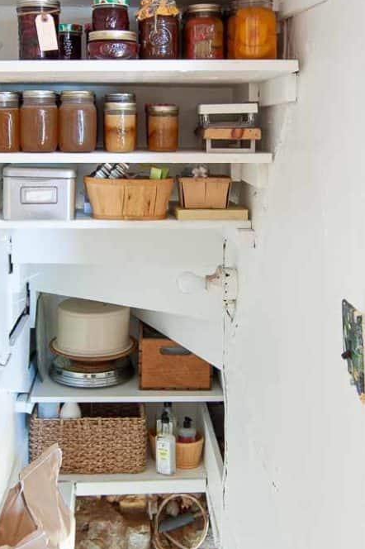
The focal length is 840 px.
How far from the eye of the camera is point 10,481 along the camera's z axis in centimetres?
224

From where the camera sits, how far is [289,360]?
1.55m

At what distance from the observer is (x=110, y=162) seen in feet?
5.41

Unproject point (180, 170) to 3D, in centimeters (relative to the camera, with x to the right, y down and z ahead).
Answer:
(-1, -25, 203)

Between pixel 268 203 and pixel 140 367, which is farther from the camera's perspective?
pixel 140 367

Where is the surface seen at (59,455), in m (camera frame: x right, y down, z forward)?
(-0.28, 0.41, 1.88)

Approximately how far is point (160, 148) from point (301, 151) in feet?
1.13

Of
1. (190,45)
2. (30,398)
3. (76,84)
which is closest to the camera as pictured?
(190,45)

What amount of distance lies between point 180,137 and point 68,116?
1.59 ft

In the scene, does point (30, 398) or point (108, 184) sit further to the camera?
point (30, 398)

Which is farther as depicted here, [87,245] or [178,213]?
[87,245]

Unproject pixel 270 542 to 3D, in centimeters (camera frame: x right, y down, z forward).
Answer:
(18, 56, 173)

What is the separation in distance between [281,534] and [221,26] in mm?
979

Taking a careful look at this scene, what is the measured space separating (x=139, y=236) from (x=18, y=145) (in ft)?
1.92

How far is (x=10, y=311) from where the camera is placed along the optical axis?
7.16 ft

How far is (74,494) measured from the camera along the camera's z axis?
94.1 inches

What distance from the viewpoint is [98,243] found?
218 centimetres

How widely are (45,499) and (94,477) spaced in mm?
650

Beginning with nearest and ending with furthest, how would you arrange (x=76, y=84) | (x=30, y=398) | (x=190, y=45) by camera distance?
(x=190, y=45)
(x=76, y=84)
(x=30, y=398)

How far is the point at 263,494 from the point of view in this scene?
1.80m

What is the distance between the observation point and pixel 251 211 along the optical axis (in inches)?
73.8

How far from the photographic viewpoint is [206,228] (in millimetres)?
1948

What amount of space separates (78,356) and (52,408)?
19 cm
